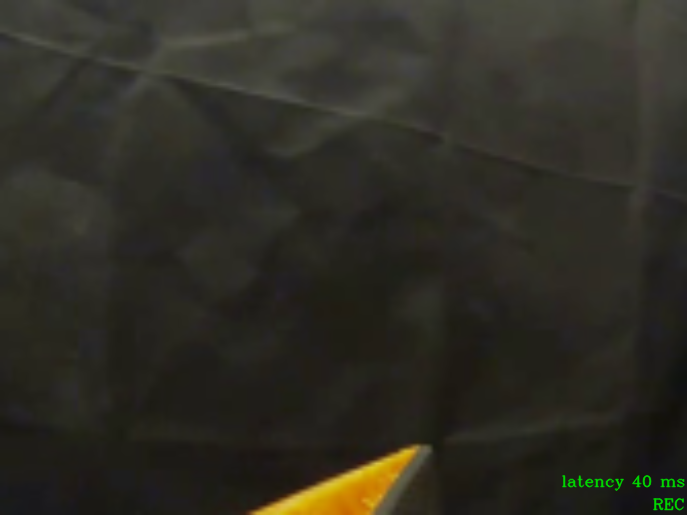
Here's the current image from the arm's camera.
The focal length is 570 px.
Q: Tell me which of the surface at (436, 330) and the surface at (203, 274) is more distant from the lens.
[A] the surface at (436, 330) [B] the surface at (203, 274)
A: A
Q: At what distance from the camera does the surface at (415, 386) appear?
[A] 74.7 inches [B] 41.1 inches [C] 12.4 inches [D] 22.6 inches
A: D
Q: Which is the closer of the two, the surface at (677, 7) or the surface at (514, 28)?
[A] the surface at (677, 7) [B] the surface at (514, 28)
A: B
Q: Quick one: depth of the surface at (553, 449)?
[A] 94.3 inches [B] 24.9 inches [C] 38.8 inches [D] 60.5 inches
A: B
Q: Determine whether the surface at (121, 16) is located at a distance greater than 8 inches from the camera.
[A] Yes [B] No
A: A
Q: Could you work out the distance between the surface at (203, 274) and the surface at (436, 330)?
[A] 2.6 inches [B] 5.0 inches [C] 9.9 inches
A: C
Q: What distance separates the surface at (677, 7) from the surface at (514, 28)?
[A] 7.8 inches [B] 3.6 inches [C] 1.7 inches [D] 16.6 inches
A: D
